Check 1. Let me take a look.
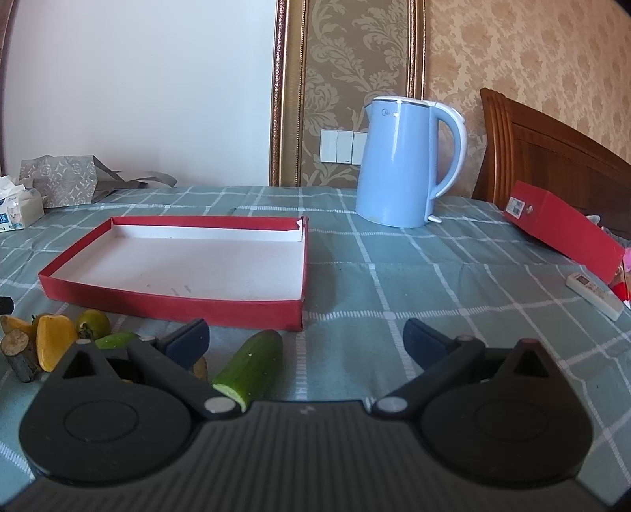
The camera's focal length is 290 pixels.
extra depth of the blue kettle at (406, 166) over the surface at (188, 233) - 6.7 centimetres
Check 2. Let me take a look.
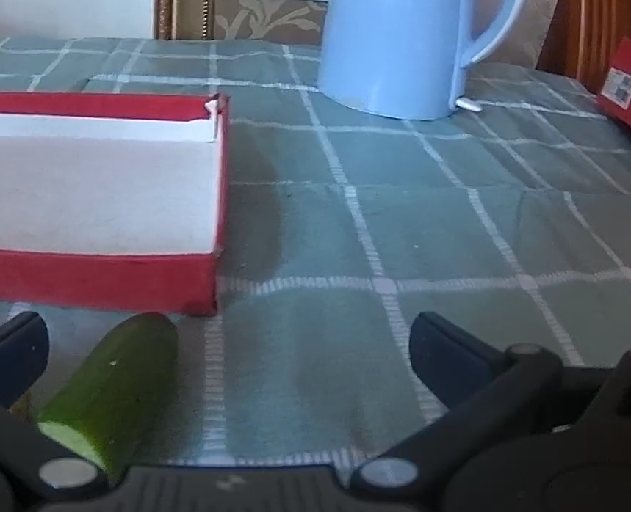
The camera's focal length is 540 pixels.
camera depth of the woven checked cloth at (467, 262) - 31.5 centimetres
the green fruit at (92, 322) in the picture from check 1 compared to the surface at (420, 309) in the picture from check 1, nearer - The green fruit at (92, 322) in the picture from check 1
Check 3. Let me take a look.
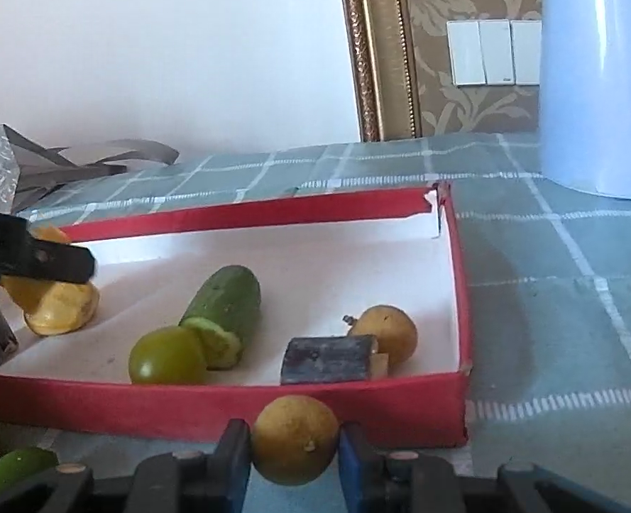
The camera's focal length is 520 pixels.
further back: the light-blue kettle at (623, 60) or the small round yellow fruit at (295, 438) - The light-blue kettle
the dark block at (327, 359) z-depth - 18.6 centimetres
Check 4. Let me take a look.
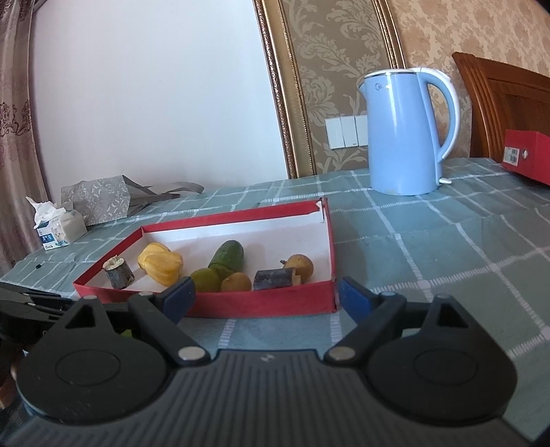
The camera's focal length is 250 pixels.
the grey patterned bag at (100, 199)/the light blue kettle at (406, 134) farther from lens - The grey patterned bag
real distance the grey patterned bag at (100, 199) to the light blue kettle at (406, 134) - 75.7 centimetres
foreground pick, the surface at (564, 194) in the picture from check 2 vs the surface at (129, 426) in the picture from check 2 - The surface at (129, 426) in the picture from check 2
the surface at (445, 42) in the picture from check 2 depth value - 47.4 centimetres
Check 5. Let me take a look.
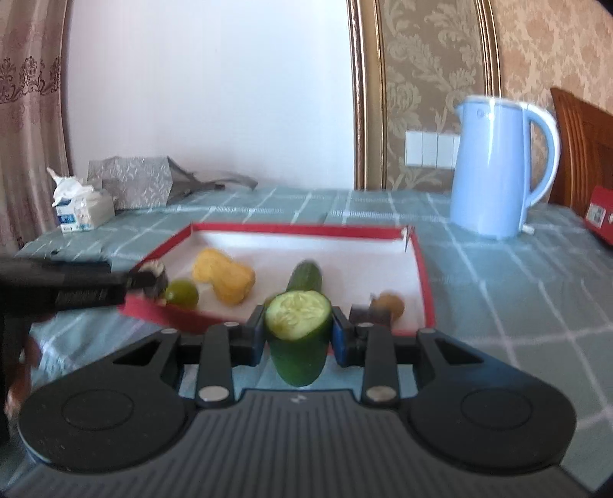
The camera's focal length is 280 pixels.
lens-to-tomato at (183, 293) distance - 25.6 centimetres
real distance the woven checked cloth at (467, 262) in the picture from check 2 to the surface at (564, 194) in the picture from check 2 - 15.1 centimetres
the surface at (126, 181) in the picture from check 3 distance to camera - 64.4 centimetres
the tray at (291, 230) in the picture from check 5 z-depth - 38.3 centimetres
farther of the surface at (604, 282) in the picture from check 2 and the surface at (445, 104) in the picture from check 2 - The surface at (445, 104) in the picture from check 2
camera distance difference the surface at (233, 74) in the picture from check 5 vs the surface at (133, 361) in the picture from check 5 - 68.1 centimetres
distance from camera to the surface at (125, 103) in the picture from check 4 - 82.1 centimetres
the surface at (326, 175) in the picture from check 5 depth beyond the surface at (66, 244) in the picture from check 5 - 37.1 centimetres
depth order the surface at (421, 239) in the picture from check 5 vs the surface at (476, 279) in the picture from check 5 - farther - The surface at (421, 239) in the picture from check 5
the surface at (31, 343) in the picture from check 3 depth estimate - 28.9 centimetres
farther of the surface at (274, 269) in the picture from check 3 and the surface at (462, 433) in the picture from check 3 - The surface at (274, 269) in the picture from check 3
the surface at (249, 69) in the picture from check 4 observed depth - 73.5 centimetres
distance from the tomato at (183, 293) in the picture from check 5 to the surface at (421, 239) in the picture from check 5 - 33.6 centimetres
